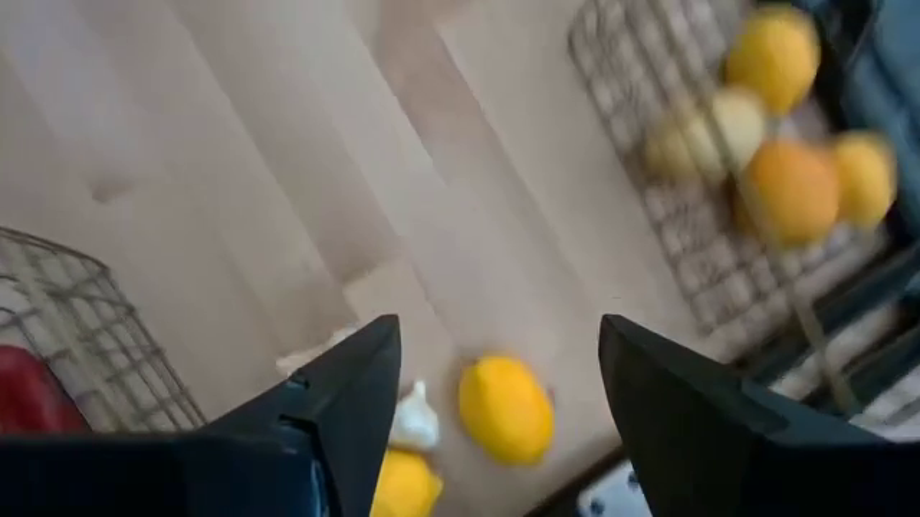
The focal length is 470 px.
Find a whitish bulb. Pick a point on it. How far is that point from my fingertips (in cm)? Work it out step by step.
Where the fingertips would meet: at (505, 337), depth ≈ 10.9 cm
Whitish bulb: at (413, 432), depth ≈ 26.3 cm
Ahead = object depth - fingertip depth = 26.3 - 10.9 = 15.4 cm
Right of the fingertips ≈ -3.7 cm
Down from the fingertips ≈ 8.0 cm
Total distance = √(ahead² + right² + down²) = √(15.4² + (-3.7)² + 8.0²) = 17.7 cm
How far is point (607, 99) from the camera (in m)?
0.325
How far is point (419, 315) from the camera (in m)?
0.296
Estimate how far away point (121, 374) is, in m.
0.270
